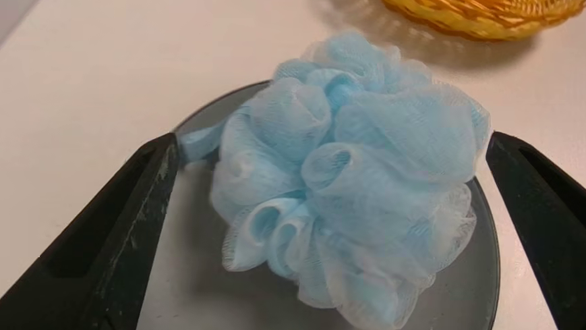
Q1. Tell me the depth offset from the point at (x=214, y=324) to the point at (x=19, y=129). No need to be exact.
A1. The point at (x=19, y=129) is 6 cm farther back.

Q2. In the actual world, the point at (x=500, y=91) is how far from the point at (x=34, y=69)? No need to be exact.
A2. That's roughly 36 cm.

Q3. I'd like the distance from the camera to the point at (x=404, y=25). No need to be exact.
A3. 35 cm from the camera.

Q4. What's the distance to the point at (x=34, y=69) from the camera position? No need to be exact.
A4. 34 cm from the camera.

